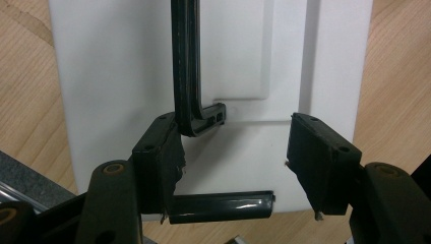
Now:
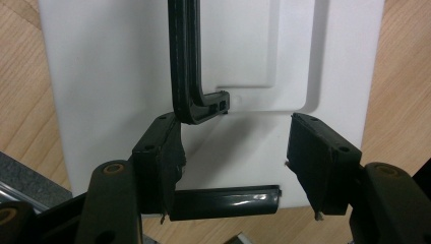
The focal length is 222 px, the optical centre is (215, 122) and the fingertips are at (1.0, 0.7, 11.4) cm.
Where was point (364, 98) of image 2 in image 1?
[353, 107]
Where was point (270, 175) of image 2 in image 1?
[265, 181]
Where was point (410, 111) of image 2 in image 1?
[399, 120]
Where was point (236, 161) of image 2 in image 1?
[232, 167]
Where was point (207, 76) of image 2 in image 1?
[205, 91]
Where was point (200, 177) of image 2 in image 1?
[199, 182]
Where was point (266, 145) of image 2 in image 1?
[261, 153]
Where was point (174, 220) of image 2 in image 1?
[173, 223]
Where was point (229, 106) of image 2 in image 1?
[225, 117]
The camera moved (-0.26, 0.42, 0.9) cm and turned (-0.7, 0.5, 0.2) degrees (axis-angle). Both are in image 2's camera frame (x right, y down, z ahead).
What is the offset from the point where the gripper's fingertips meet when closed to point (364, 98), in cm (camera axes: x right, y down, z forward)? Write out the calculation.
In image 1: (353, 107)
Lens distortion: small
With the camera's turn undone = (353, 107) rotated by (0.7, -0.5, -0.2) degrees = (350, 104)
Parallax in x = 350 - 364 = -14 px
Pixels from centre = 350 - 215 = 135 px
Depth = (focal length · move right - pixels from centre · move ahead) / parallax = (222 · (-0.26) - 135 · 0.9) / (-14) = (-57.72 - 121.5) / (-14) = -179.22 / (-14) = 12.8 cm
Right of the camera = (x - centre x) · depth / focal length = (364 - 215) · 12.8 / 222 = 8.6 cm
Down from the camera = (y - centre y) · depth / focal length = (98 - 122) · 12.8 / 222 = -1.4 cm
From the fingertips = (right, down, depth) - fingertips = (8.6, -1.4, 12.8) - (1.0, 0.7, 11.4) = (7.6, -2.1, 1.4) cm
Between the fingers? no
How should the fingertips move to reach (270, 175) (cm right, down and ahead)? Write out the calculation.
In image 1: (265, 181)
Lens distortion: small
With the camera's turn undone = (265, 181) rotated by (0.7, -0.5, -0.2) degrees = (263, 178)
Parallax in x = 263 - 270 = -7 px, too small to triangulate
Depth by eye ≈ 13.8 cm
Right of the camera = (x - centre x) · depth / focal length = (270 - 215) · 13.8 / 222 = 3.4 cm
Down from the camera = (y - centre y) · depth / focal length = (175 - 122) · 13.8 / 222 = 3.3 cm
From the fingertips = (right, down, depth) - fingertips = (3.4, 3.3, 13.8) - (1.0, 0.7, 11.4) = (2.4, 2.6, 2.4) cm
Between the fingers? no
